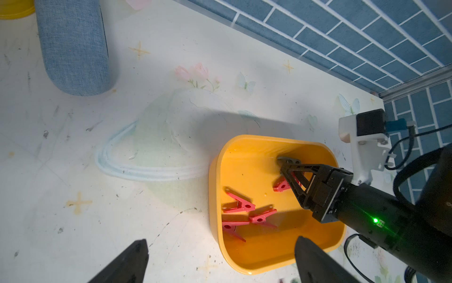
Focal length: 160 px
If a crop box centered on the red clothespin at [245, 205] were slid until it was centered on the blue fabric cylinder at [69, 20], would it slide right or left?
left
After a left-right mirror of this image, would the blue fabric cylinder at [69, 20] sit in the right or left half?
right
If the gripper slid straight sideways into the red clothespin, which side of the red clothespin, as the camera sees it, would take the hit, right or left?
left
